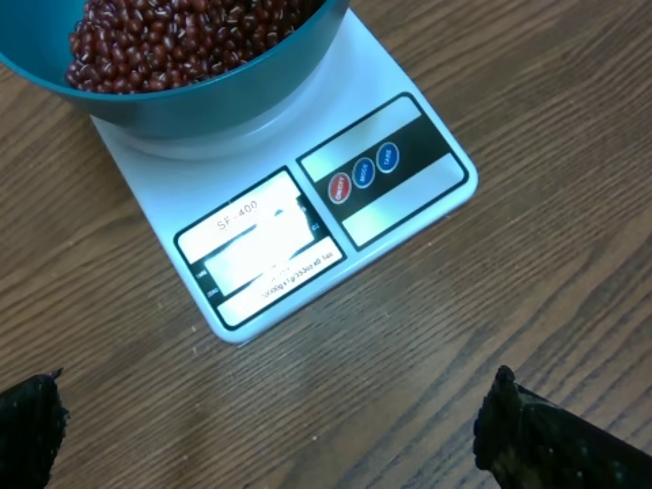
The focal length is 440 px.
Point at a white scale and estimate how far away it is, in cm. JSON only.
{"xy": [284, 198], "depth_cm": 21.8}
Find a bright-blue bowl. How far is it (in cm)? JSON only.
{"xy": [22, 27], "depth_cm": 19.0}
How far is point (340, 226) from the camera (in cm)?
21.5
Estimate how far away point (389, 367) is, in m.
0.211
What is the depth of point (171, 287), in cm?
23.3
